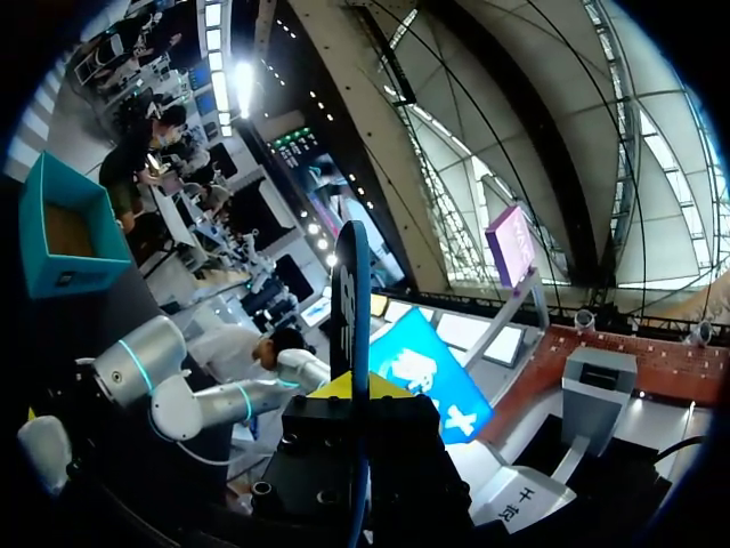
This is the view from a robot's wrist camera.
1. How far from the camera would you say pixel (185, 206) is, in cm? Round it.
I'd estimate 221 centimeters.
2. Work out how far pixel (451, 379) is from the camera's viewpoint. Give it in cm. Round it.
Somewhere near 136 centimeters.
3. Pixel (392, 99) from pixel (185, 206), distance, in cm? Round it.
Roughly 469 centimeters in a straight line.
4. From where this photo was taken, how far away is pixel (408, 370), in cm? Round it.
135 centimeters.
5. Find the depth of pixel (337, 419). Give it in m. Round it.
0.07 meters or so.
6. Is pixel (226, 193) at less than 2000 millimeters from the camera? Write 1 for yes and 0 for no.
0
